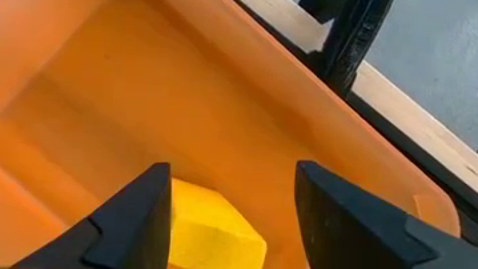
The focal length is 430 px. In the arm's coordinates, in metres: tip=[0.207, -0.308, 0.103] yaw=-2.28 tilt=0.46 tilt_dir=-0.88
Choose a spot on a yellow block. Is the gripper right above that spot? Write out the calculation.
Yellow block: pixel (217, 243)
Spot straight below the gripper: (199, 161)
Error right in the picture ≈ -0.003 m
Error up in the picture ≈ -0.020 m
Picture right, in the arm's axes = (cos(yaw), sin(yaw)) = (cos(-2.28), sin(-2.28)) = (-0.651, -0.759)
Picture up, in the arm's axes = (-sin(yaw), cos(yaw)) = (0.759, -0.651)
Move = error right × picture right + error up × picture up = -0.003 × (-0.651, -0.759) + (-0.020) × (0.759, -0.651) = (-0.013, 0.015) m
Goal = tip + move = (0.207, -0.308) + (-0.013, 0.015) = (0.194, -0.293) m
Distance to move = √((-0.013)² + 0.015²) = 0.01985 m
Lined up (within 0.02 m)? 0.01985 < 0.02, so yes
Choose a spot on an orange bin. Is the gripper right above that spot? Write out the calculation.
Orange bin: pixel (113, 75)
Spot straight below the gripper: (199, 161)
Error right in the picture ≈ -0.043 m
Error up in the picture ≈ 0.044 m
Picture right, in the arm's axes = (cos(yaw), sin(yaw)) = (cos(-2.28), sin(-2.28)) = (-0.651, -0.759)
Picture up, in the arm's axes = (-sin(yaw), cos(yaw)) = (0.759, -0.651)
Move = error right × picture right + error up × picture up = -0.043 × (-0.651, -0.759) + 0.044 × (0.759, -0.651) = (0.061, 0.004) m
Goal = tip + move = (0.207, -0.308) + (0.061, 0.004) = (0.268, -0.304) m
Distance to move = √(0.061² + 0.004²) = 0.061 m
Lined up (within 0.02 m)? 0.061 ≥ 0.02, so no
